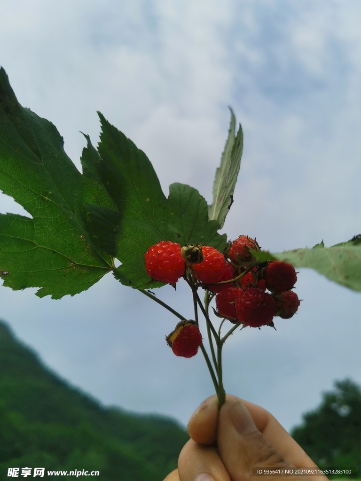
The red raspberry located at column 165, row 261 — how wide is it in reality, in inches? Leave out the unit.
0.5
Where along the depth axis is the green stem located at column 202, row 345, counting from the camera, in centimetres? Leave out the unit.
15.2
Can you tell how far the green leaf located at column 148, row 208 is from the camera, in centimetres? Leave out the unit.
14.4
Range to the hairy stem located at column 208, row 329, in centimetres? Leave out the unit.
15.9
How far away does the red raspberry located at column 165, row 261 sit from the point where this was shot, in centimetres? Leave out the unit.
13.5
